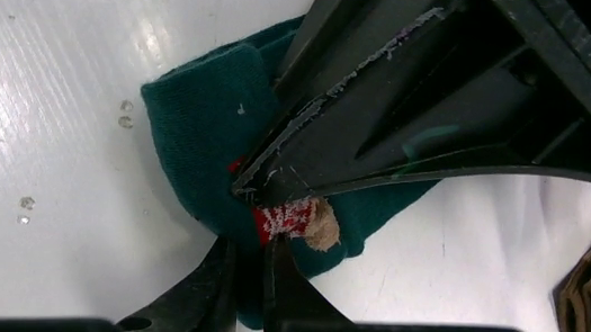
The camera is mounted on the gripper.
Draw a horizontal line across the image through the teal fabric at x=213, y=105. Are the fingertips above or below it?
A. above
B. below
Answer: B
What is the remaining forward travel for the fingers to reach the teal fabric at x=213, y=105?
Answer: 1.3 centimetres.
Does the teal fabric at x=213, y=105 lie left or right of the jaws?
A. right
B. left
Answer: B
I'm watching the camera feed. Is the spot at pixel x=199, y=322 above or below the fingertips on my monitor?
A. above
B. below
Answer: B
